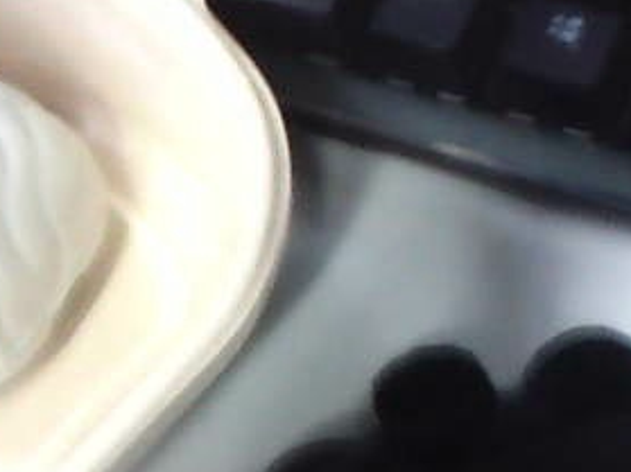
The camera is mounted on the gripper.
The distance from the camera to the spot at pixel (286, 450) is 7.6 inches.
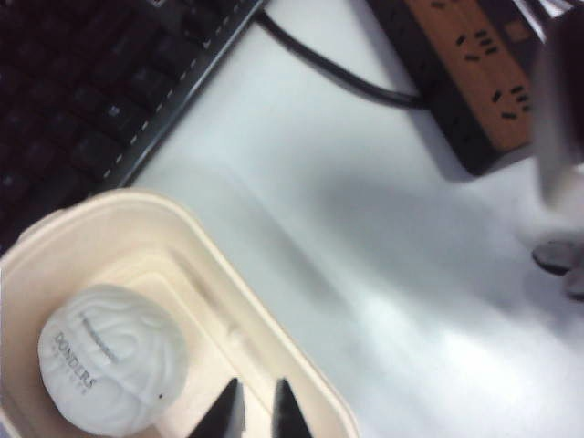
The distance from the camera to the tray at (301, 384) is 7.7 inches.
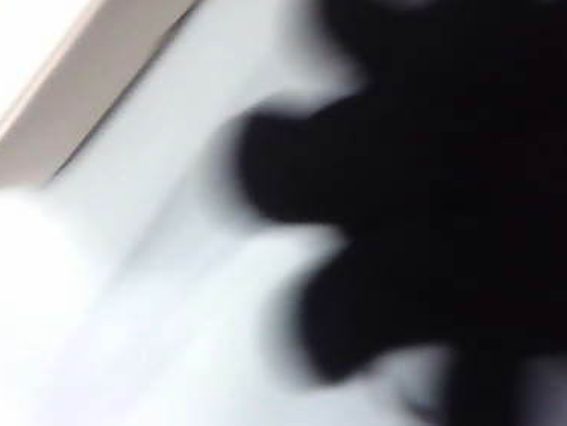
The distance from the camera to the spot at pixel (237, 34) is 7.3 inches.
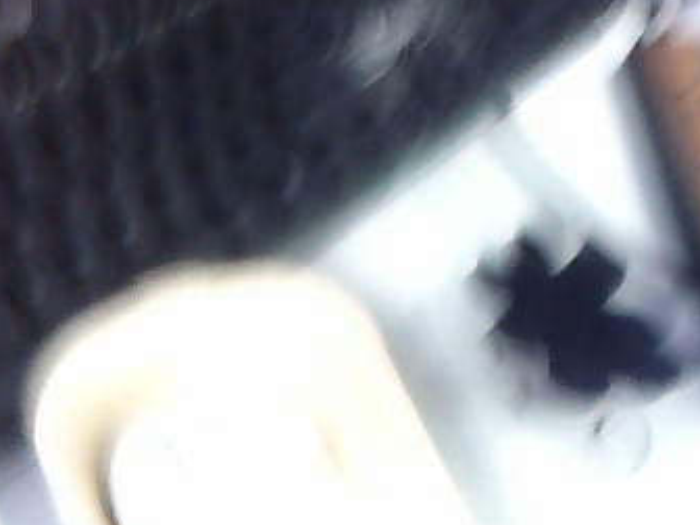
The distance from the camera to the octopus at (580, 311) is 16.7 inches.
